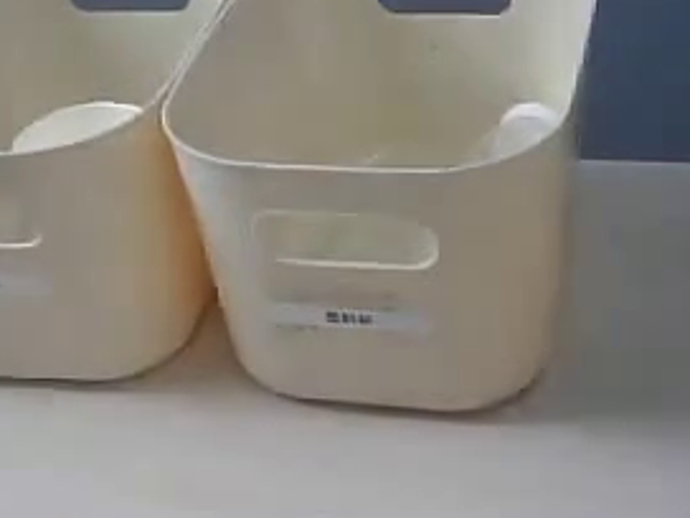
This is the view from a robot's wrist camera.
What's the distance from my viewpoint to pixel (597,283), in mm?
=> Approximately 643 millimetres
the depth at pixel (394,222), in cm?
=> Approximately 50 centimetres
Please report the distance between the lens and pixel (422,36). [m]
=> Approximately 0.71 metres
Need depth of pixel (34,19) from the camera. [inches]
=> Approximately 30 inches
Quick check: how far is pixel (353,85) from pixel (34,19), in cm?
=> Approximately 20 centimetres
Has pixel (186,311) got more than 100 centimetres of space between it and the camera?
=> Nope
